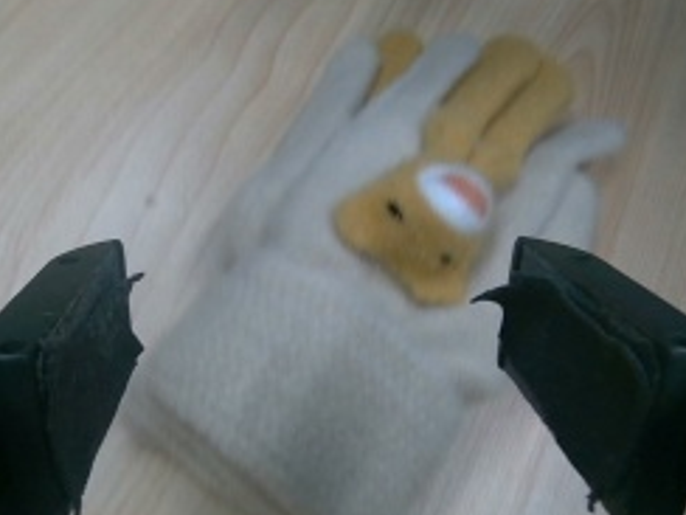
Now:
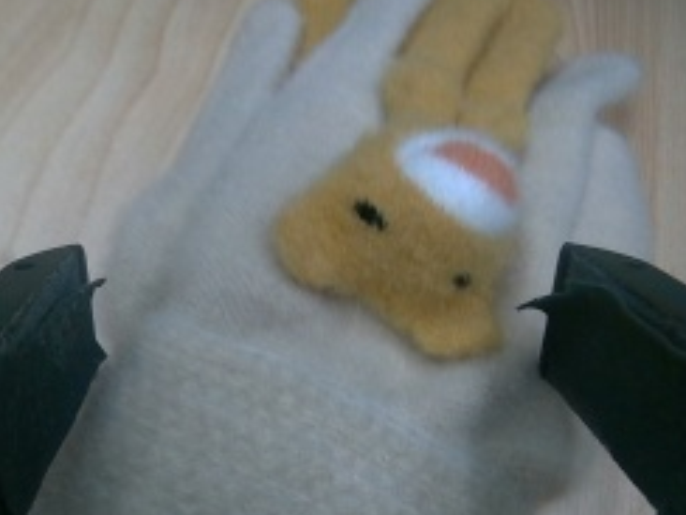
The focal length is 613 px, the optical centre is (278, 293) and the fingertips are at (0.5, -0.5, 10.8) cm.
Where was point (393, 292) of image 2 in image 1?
[403, 259]
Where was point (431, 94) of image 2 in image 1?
[455, 137]
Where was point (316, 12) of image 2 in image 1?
[391, 56]
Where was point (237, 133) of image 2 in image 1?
[322, 143]
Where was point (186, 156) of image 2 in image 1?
[282, 151]
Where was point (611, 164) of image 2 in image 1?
[577, 203]
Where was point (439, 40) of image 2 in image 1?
[473, 97]
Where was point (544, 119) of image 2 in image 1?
[537, 164]
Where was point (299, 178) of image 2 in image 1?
[358, 181]
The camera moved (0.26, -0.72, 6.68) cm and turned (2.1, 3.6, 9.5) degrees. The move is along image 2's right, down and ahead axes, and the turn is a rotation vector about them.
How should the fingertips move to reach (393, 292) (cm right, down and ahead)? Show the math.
Match in image 1: (403, 259)
Lens distortion: small
Without the rotation = (403, 259) rotated by (-2.1, -3.6, -9.5) degrees = (358, 265)
Disparity in x = 358 - 393 = -35 px
Pixels from centre = 358 - 278 = 80 px
Depth = (focal length * move right - pixels from centre * move ahead) / disparity = (613 * 0.26 - 80 * 6.68) / (-35) = (159.38 - 534.4) / (-35) = -375.02 / (-35) = 10.7 cm
Right of the camera = (x - centre x) * depth / focal length = (393 - 278) * 10.7 / 613 = 2.0 cm
Down from the camera = (y - centre y) * depth / focal length = (292 - 293) * 10.7 / 613 = 0.0 cm
Offset = (right, down, depth) - fingertips = (2.0, 0.0, 10.7) - (0.5, -0.5, 10.8) = (1.5, 0.5, -0.1) cm
Between the fingers? yes
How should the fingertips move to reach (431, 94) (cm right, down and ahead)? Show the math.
Match in image 1: (455, 137)
Lens distortion: small
Without the rotation = (455, 137) rotated by (-2.1, -3.6, -9.5) degrees = (387, 140)
Disparity in y = 140 - 94 = 46 px
Pixels from centre = 140 - 293 = -153 px
Depth = (focal length * move down - pixels from centre * move ahead) / disparity = (613 * (-0.72) - (-153) * 6.68) / 46 = (-441.36 - (-1022.04)) / 46 = 580.68 / 46 = 12.6 cm
Right of the camera = (x - centre x) * depth / focal length = (431 - 278) * 12.6 / 613 = 3.1 cm
Down from the camera = (y - centre y) * depth / focal length = (94 - 293) * 12.6 / 613 = -4.1 cm
Offset = (right, down, depth) - fingertips = (3.1, -4.1, 12.6) - (0.5, -0.5, 10.8) = (2.6, -3.6, 1.8) cm
Between the fingers? no
